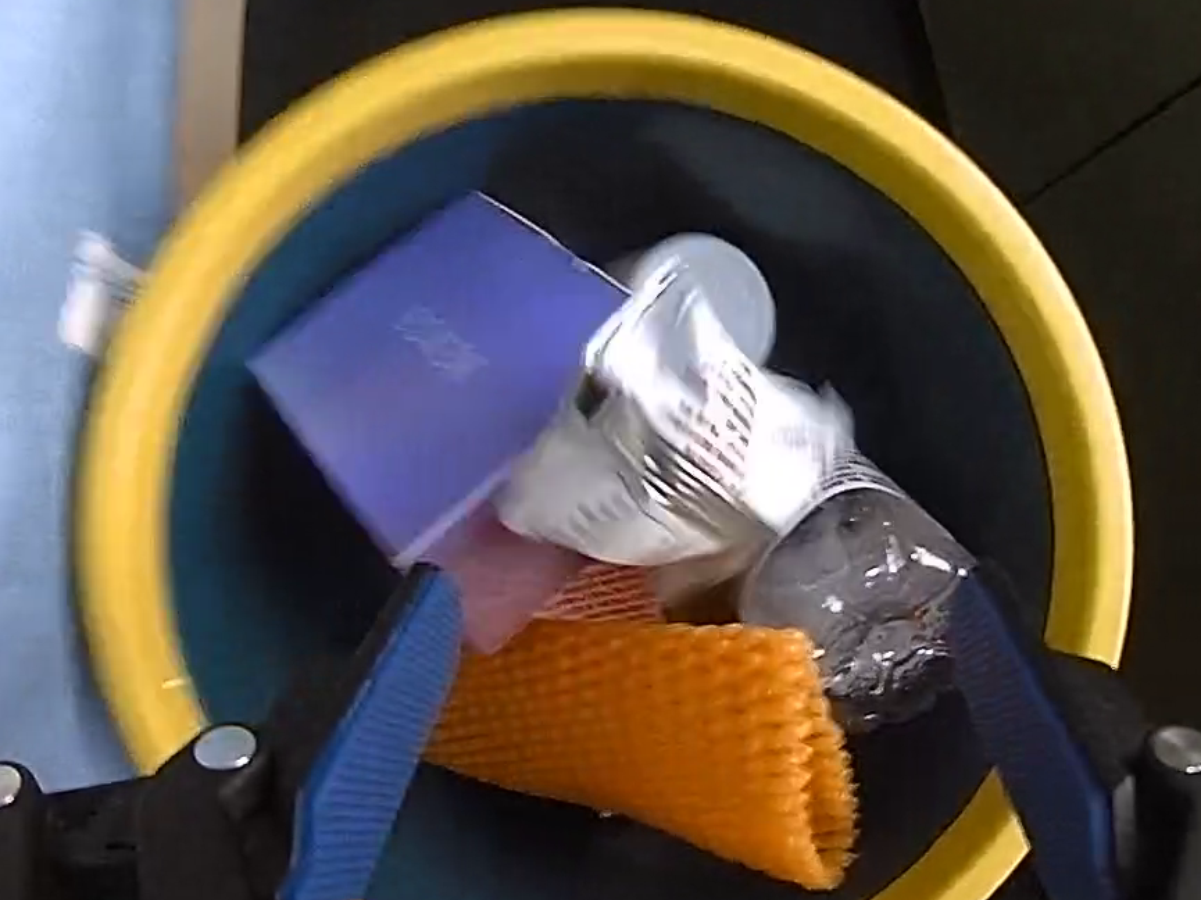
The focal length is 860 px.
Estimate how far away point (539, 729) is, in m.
0.191
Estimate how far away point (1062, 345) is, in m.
0.177
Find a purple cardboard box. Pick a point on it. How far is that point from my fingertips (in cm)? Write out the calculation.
Where the fingertips would meet: at (710, 600), depth ~ 12.9 cm
Purple cardboard box: at (421, 378), depth ~ 17.6 cm
Ahead = object depth - fingertip depth = 17.6 - 12.9 = 4.7 cm
Right of the fingertips ~ -6.1 cm
Down from the fingertips ~ -3.4 cm
Total distance = sqrt(ahead**2 + right**2 + down**2) = sqrt(4.7**2 + (-6.1)**2 + (-3.4)**2) = 8.4 cm
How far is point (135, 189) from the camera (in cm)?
16.7
